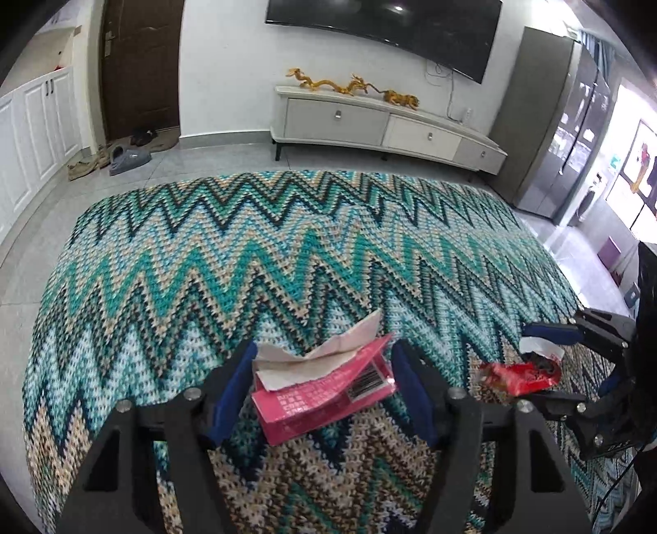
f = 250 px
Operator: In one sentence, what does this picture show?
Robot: Dark robot grippers with blue pads work over a table covered in a zigzag-patterned cloth, one by an open pink packet and another by a red and white wrapper, in a room with a TV, a low cabinet and a fridge.
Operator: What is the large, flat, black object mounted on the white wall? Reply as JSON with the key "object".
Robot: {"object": "television"}
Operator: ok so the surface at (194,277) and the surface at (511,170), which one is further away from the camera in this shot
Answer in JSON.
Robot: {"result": "surface at (511,170)"}
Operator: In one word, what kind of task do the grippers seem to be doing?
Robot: Unpacking
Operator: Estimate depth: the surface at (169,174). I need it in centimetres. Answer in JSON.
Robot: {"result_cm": 109.4}
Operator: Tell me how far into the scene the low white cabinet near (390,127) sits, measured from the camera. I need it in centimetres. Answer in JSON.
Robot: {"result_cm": 127.6}
